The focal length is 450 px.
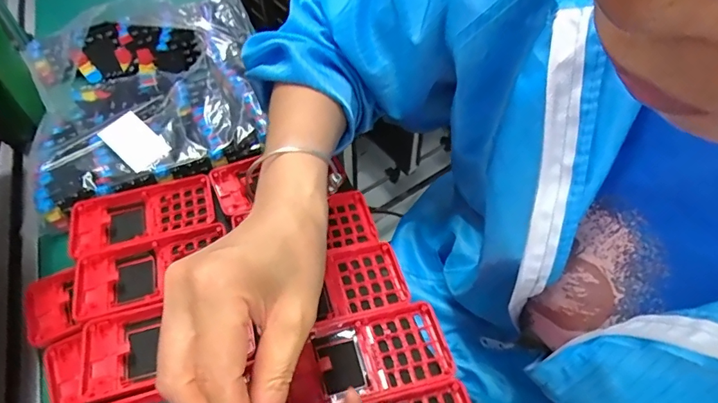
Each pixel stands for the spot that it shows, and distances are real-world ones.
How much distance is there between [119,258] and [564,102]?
1.198 ft

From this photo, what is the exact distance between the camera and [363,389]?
1.066 feet

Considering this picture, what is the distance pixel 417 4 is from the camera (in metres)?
0.32

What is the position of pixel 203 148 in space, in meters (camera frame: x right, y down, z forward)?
(-0.161, -0.055, 0.472)

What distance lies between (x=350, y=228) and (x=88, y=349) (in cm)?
22.8

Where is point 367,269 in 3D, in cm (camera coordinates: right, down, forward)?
(0.7, 5.9, 39.3)

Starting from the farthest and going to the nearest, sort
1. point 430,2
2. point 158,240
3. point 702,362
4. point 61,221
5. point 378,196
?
point 378,196, point 61,221, point 158,240, point 430,2, point 702,362

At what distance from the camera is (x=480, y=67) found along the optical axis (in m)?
0.31

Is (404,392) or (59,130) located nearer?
(404,392)

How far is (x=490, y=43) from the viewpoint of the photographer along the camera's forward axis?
0.981ft

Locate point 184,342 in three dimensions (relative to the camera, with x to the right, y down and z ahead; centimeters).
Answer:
(-8.0, 6.5, 20.8)

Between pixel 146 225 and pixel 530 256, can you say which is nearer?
pixel 530 256

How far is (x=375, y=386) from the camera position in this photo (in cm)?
32.6

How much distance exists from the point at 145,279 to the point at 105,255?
40 mm

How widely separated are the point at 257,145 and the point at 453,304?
259 mm

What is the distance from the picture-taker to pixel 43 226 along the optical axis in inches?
17.34

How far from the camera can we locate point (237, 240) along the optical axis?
0.747ft

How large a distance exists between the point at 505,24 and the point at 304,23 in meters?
0.17

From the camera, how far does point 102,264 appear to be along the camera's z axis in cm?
38.8

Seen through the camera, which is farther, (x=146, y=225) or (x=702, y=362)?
(x=146, y=225)

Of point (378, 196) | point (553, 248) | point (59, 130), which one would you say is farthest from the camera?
point (378, 196)

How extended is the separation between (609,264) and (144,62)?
1.879 ft

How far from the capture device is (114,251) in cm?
39.3
